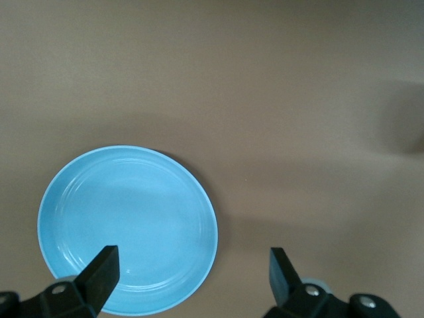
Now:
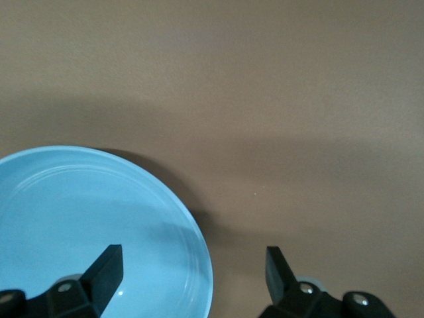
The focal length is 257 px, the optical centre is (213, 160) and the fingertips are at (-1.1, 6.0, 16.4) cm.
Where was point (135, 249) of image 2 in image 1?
[165, 225]
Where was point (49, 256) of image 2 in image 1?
[103, 229]
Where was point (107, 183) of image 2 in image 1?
[150, 173]
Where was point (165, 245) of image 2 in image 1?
[187, 224]
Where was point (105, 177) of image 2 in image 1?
[149, 169]
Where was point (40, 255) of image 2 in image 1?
[96, 228]
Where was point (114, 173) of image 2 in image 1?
[156, 166]
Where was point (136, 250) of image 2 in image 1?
[166, 225]
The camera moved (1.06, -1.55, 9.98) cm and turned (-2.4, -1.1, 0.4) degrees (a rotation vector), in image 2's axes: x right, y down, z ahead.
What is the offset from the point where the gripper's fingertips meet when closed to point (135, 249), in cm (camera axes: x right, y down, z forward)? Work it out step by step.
Match in image 1: (165, 225)
Lens distortion: small
With the camera's turn undone = (165, 225) rotated by (2.4, 1.1, -0.4) degrees = (171, 214)
Parallax in x = 171 − 135 = 36 px
Pixels from centre = 171 − 213 = -42 px
Depth = (focal length × move right − pixels from centre × move ahead) / parallax = (257 × 1.06 − (-42) × 9.98) / 36 = (272.42 − (-419.16)) / 36 = 691.58 / 36 = 19.2 cm
Right of the camera = (x − centre x) × depth / focal length = (135 − 213) × 19.2 / 257 = -5.8 cm
Down from the camera = (y − centre y) × depth / focal length = (249 − 160) × 19.2 / 257 = 6.6 cm
Offset = (right, down, depth) − fingertips = (-5.8, 6.6, 19.2) − (-1.1, 6.0, 16.4) = (-4.7, 0.6, 2.8) cm
Between the fingers? no
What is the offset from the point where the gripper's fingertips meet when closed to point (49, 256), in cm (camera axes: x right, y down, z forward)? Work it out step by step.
Match in image 1: (103, 229)
Lens distortion: small
With the camera's turn undone = (103, 229) rotated by (2.4, 1.1, -0.4) degrees = (110, 218)
Parallax in x = 110 − 49 = 61 px
Pixels from centre = 110 − 213 = -103 px
Depth = (focal length × move right − pixels from centre × move ahead) / parallax = (257 × 1.06 − (-103) × 9.98) / 61 = (272.42 − (-1027.94)) / 61 = 1300.36 / 61 = 21.3 cm
Right of the camera ≈ -13.8 cm
Down from the camera ≈ 8.1 cm
Offset = (right, down, depth) − fingertips = (-13.8, 8.1, 21.3) − (-1.1, 6.0, 16.4) = (-12.7, 2.1, 4.9) cm
Between the fingers? no
